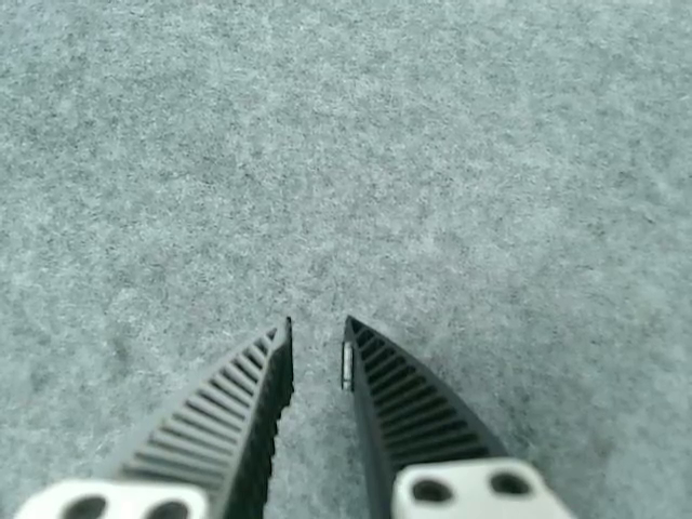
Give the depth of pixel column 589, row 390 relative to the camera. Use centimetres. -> From the lens, pixel column 589, row 390 is about 17.2cm away.
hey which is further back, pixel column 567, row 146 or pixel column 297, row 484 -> Of the two, pixel column 567, row 146 and pixel column 297, row 484, the farther is pixel column 567, row 146.
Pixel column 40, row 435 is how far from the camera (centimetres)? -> Relative to the camera, pixel column 40, row 435 sits at a depth of 15.9cm.
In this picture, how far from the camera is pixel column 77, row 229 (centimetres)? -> The depth of pixel column 77, row 229 is 18.5cm.
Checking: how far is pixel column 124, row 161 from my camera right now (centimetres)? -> In camera coordinates, pixel column 124, row 161 has a depth of 19.7cm.
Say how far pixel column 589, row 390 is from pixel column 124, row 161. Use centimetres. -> Going straight from pixel column 589, row 390 to pixel column 124, row 161 covers 19.6cm.
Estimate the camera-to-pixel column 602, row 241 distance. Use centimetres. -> From the viewpoint of this photo, pixel column 602, row 241 is 19.5cm away.
